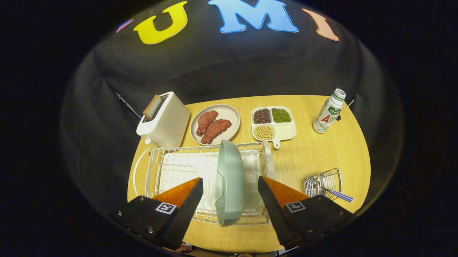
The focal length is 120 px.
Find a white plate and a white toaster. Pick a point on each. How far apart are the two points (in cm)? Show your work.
White plate: pixel (228, 113), depth ≈ 47.7 cm
White toaster: pixel (161, 130), depth ≈ 33.0 cm
Difference in the image plane ≈ 22.7 cm
Depth difference = 47.7 − 33.0 = 14.7 cm
Distance = √(difference in the image plane² + depth difference²) = √(22.7² + 14.7²) = 27.0 cm
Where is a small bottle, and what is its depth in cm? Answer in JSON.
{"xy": [331, 108], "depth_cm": 23.8}
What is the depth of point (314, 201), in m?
0.061
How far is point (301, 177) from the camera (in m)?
0.283
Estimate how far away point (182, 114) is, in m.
0.455
